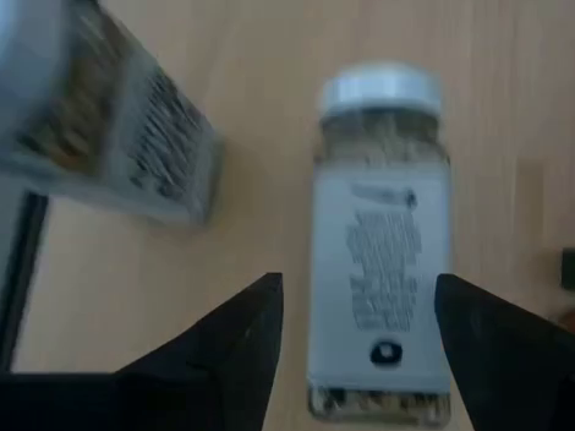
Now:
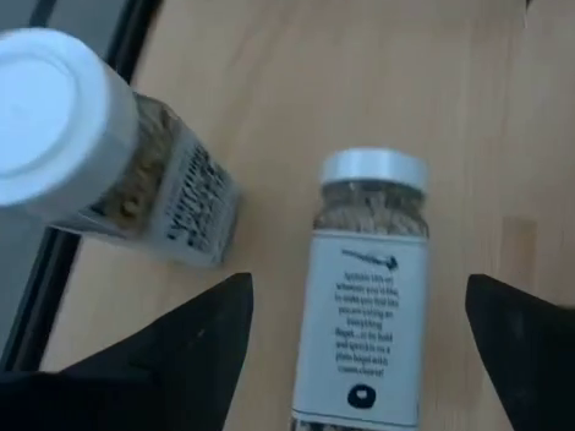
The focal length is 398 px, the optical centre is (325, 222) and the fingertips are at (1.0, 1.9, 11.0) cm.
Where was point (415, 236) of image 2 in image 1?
[434, 165]
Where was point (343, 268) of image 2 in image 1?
[354, 210]
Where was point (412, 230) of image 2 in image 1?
[431, 158]
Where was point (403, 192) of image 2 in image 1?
[416, 117]
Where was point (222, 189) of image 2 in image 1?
[195, 131]
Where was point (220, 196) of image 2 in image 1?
[194, 139]
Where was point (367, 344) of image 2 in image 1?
[388, 294]
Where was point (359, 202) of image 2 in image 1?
[366, 133]
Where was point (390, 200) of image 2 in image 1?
[402, 126]
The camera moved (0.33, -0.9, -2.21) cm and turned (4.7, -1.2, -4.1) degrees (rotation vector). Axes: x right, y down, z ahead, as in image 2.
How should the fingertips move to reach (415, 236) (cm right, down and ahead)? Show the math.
Same point in image 1: (434, 165)
Lens distortion: small
Corrected for the turn = (434, 165) rotated by (-4.7, 1.2, 4.1) degrees = (445, 206)
Disparity in x = 445 - 415 = 30 px
Pixels from centre = 445 - 325 = 120 px
Depth = (focal length * move right - pixels from centre * move ahead) / disparity = (398 * 0.33 - 120 * (-2.21)) / 30 = (131.34 - (-265.2)) / 30 = 396.54 / 30 = 13.2 cm
Right of the camera = (x - centre x) * depth / focal length = (415 - 325) * 13.2 / 398 = 3.0 cm
Down from the camera = (y - centre y) * depth / focal length = (236 - 222) * 13.2 / 398 = 0.5 cm
From the fingertips = (right, down, depth) - fingertips = (3.0, 0.5, 13.2) - (1.0, 1.9, 11.0) = (2.0, -1.4, 2.2) cm
Would the fingertips close on that exact spot? no
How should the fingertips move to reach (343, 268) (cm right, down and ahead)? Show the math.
Same point in image 1: (354, 210)
Lens distortion: small
Corrected for the turn = (354, 210) rotated by (-4.7, 1.2, 4.1) degrees = (362, 245)
Disparity in y = 245 - 268 = -23 px
Pixels from centre = 245 - 222 = 23 px
Depth = (focal length * move down - pixels from centre * move ahead) / disparity = (398 * (-0.9) - 23 * (-2.21)) / (-23) = (-358.2 - (-50.83)) / (-23) = -307.37 / (-23) = 13.4 cm
Right of the camera = (x - centre x) * depth / focal length = (343 - 325) * 13.4 / 398 = 0.6 cm
Down from the camera = (y - centre y) * depth / focal length = (268 - 222) * 13.4 / 398 = 1.5 cm
From the fingertips = (right, down, depth) - fingertips = (0.6, 1.5, 13.4) - (1.0, 1.9, 11.0) = (-0.4, -0.4, 2.4) cm
Would the fingertips close on that exact spot? no
